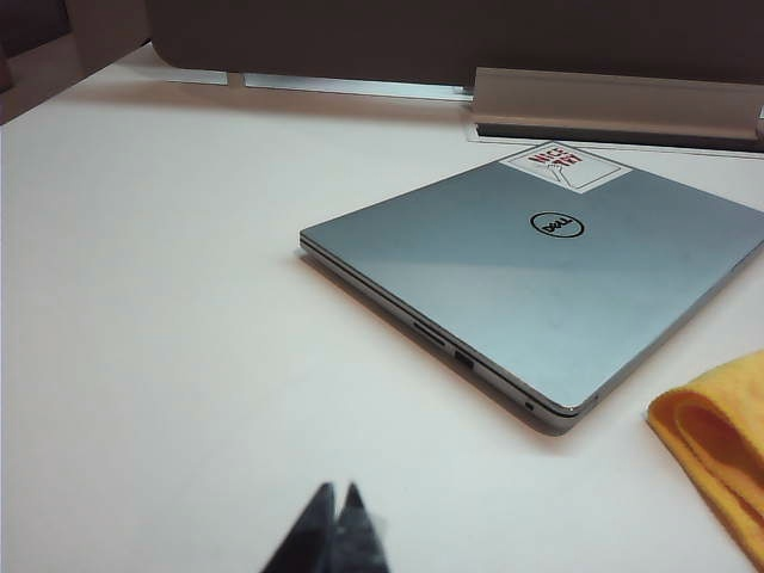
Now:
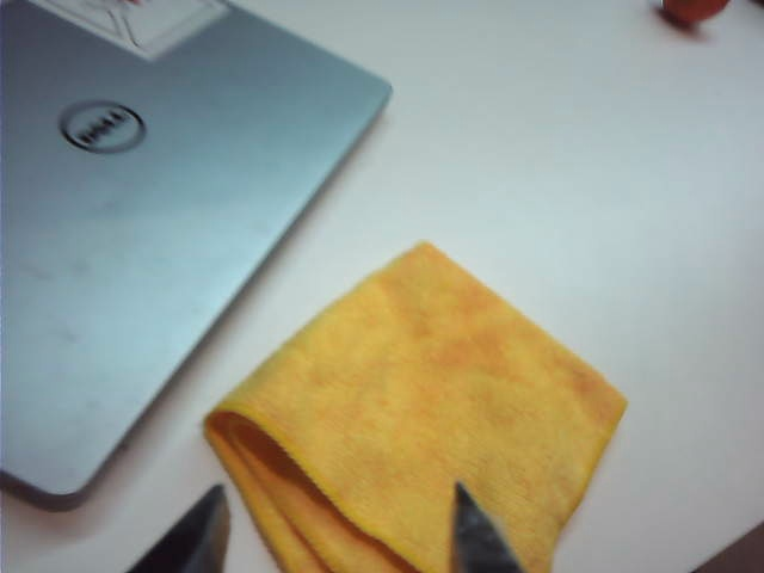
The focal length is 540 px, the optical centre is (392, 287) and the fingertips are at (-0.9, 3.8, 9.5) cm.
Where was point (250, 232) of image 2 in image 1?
[675, 291]
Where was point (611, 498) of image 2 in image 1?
out of view
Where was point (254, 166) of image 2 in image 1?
[671, 255]
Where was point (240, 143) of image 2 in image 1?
[657, 242]
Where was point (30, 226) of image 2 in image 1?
[518, 267]
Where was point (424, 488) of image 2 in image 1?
out of view
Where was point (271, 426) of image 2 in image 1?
[724, 405]
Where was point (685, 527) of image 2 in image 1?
out of view
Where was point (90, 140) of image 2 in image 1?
[550, 230]
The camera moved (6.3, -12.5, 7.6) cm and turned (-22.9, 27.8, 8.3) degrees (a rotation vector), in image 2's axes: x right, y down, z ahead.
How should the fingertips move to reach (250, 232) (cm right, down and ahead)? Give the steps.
Same point in image 1: (675, 291)
Lens distortion: small
Corrected for the turn = (675, 291) rotated by (22.9, -27.8, -8.3) degrees = (381, 51)
Shift in y = 51 - 232 = -181 px
Pixels from centre = 51 - 287 = -236 px
Depth = (focal length * move down - pixels from centre * move ahead) / shift = (540 * (-12.5) - (-236) * 7.6) / (-181) = (-6750 - (-1793.6)) / (-181) = -4956.4 / (-181) = 27.4 cm
Right of the camera = (x - centre x) * depth / focal length = (250 - 392) * 27.4 / 540 = -7.2 cm
Down from the camera = (y - centre y) * depth / focal length = (232 - 287) * 27.4 / 540 = -2.8 cm
Offset = (right, down, depth) - fingertips = (-7.2, -2.8, 27.4) - (-0.9, 3.8, 9.5) = (-6.3, -6.6, 17.9) cm
Would closing now pinch that exact spot? no
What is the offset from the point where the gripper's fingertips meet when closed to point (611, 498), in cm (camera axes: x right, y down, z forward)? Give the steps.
Same point in image 1: out of view, so can't triangulate
Estimated depth ≈ 27.4 cm
Right of the camera ≈ 11.0 cm
Down from the camera ≈ 10.6 cm
Offset = (right, down, depth) - fingertips = (11.0, 10.6, 27.4) - (-0.9, 3.8, 9.5) = (11.9, 6.8, 17.9) cm
Would closing now pinch that exact spot? no
